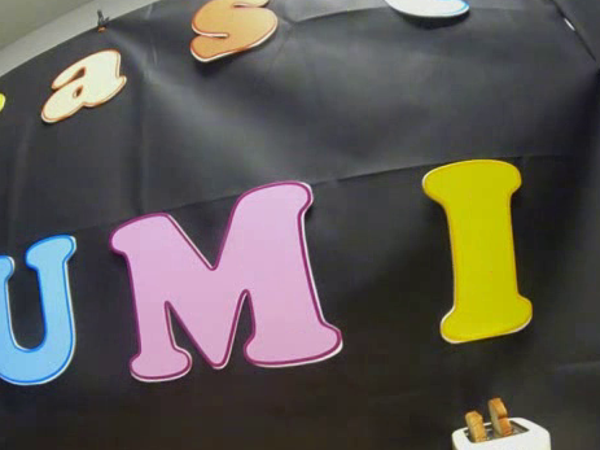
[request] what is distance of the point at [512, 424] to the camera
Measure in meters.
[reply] 0.523
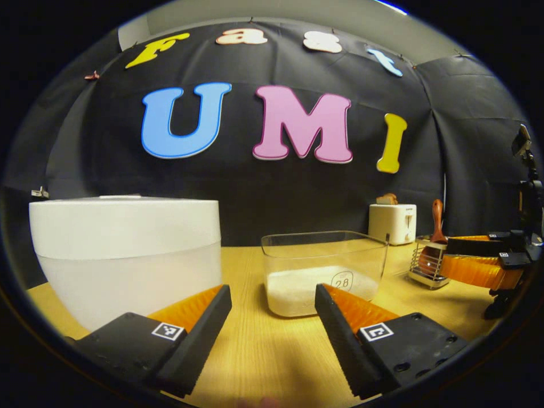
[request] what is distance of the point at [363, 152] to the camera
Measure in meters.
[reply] 0.627
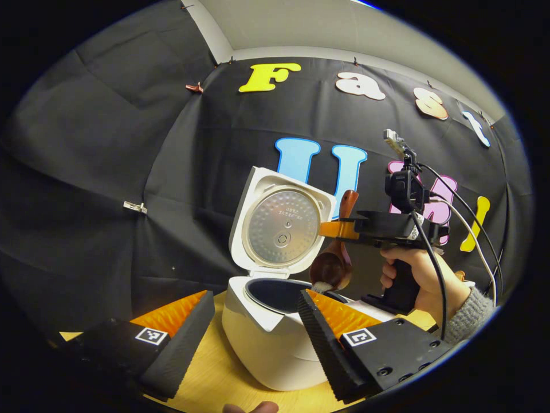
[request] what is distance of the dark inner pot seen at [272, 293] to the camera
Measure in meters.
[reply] 0.350
